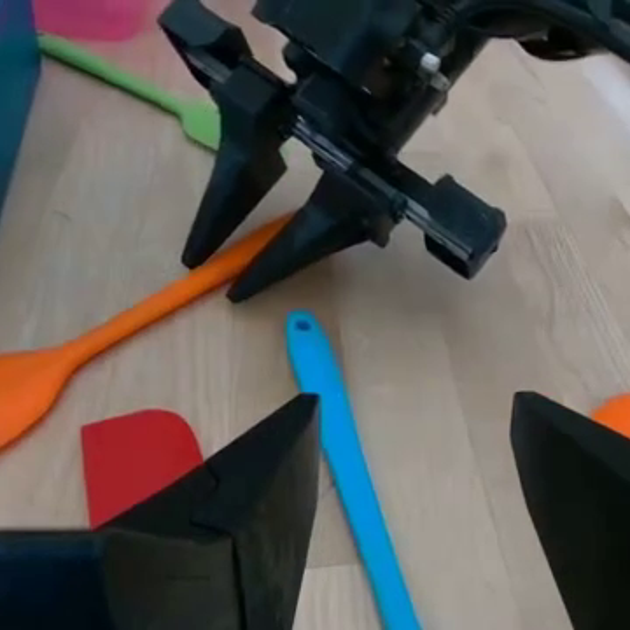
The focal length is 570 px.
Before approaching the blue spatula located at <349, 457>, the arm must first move 1.4 cm to the left and 6.2 cm down.
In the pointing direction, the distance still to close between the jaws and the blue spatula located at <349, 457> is 7.9 cm.
